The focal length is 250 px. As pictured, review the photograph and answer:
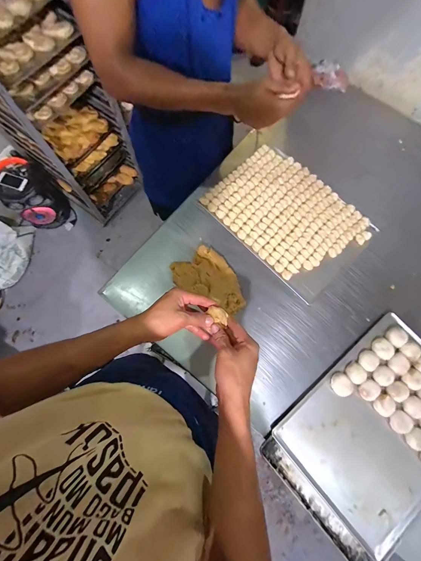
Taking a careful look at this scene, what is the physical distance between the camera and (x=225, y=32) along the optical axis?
61.3cm

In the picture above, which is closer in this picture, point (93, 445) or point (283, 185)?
point (93, 445)

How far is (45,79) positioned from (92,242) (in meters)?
0.952

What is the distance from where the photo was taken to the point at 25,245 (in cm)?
166.9

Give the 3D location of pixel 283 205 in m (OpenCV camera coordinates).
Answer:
(0.230, -0.237, 0.803)

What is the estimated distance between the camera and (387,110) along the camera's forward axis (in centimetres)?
97.4

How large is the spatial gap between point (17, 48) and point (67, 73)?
0.169 meters

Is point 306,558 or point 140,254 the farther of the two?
point 306,558

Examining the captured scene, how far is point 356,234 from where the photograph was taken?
788 millimetres

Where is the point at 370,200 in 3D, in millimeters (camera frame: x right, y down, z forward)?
(658, -330, 1050)

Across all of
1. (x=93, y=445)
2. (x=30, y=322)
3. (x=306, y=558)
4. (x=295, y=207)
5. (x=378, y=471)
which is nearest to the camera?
(x=93, y=445)

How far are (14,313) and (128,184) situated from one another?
3.745 ft

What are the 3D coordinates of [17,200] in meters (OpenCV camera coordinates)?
(-1.080, -0.448, 1.397)

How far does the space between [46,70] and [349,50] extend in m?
1.122

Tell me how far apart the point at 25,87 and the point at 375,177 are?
1381mm

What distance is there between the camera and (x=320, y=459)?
1.989ft

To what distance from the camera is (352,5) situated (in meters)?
0.856

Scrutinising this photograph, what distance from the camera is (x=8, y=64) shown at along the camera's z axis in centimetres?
87.9

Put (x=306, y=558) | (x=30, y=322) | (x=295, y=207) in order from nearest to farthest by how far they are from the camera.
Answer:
(x=295, y=207), (x=306, y=558), (x=30, y=322)

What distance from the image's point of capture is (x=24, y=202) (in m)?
1.436

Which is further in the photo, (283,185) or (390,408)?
(283,185)

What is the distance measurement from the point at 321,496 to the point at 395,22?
1.411 metres

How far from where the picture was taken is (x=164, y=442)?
1.164 ft
